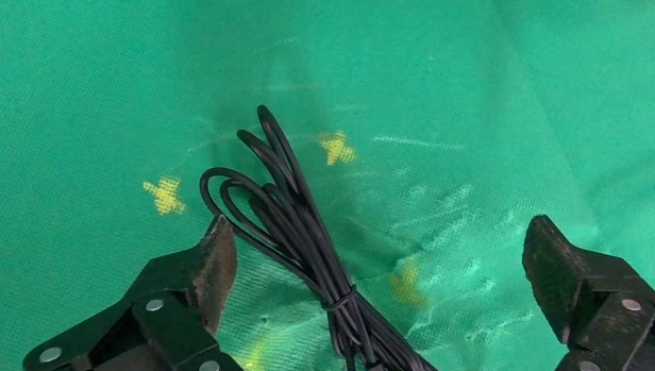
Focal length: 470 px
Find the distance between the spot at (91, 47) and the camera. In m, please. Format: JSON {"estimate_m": 0.169}
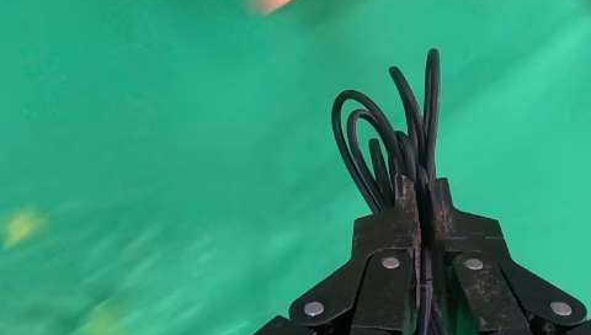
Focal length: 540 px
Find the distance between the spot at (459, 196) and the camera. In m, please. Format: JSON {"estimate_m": 0.272}
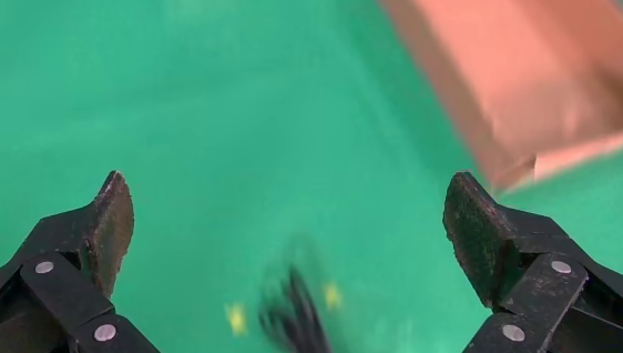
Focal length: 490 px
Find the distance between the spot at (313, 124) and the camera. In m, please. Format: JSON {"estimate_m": 0.380}
